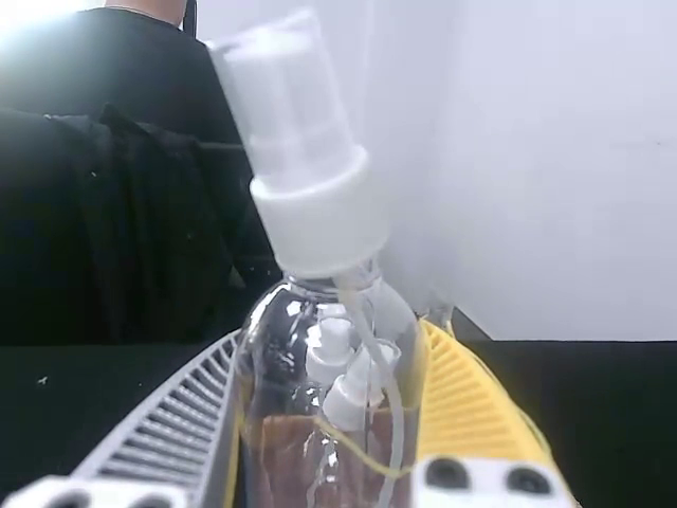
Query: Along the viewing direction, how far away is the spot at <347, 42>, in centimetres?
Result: about 193.4 centimetres
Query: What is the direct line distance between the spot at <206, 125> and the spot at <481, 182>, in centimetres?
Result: about 90.6 centimetres
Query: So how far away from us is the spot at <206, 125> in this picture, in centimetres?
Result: about 71.5 centimetres
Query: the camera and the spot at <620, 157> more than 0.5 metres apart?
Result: yes
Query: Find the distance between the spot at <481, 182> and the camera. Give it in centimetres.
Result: about 137.5 centimetres
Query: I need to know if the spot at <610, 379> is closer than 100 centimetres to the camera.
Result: yes
